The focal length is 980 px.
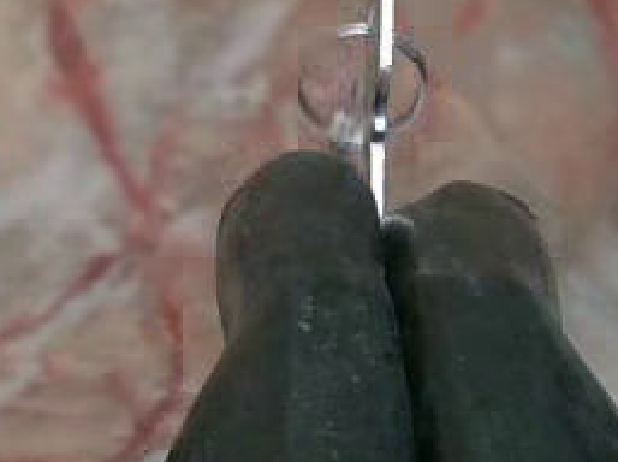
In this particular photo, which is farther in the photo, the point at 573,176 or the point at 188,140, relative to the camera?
the point at 573,176

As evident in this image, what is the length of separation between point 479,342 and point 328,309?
0.037 feet

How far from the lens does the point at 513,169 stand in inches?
24.85

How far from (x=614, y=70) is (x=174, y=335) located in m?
0.321

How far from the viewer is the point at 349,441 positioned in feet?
0.202

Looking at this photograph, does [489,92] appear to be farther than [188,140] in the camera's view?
Yes

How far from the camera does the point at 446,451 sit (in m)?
0.063

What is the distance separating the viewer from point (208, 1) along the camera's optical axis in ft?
1.485

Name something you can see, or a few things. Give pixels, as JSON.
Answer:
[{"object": "ring", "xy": [381, 66]}]

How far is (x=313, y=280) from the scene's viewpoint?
75 millimetres

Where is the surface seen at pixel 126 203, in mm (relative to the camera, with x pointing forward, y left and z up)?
(509, 95, 14)

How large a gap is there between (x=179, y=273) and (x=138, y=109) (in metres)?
0.118

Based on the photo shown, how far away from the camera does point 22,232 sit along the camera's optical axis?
0.492 meters

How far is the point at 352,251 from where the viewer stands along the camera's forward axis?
0.268 feet

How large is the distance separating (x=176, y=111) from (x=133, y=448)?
0.261 meters

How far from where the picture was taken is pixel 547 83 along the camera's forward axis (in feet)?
1.947

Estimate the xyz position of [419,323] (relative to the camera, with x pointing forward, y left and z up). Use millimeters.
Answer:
(73, -8, -7)
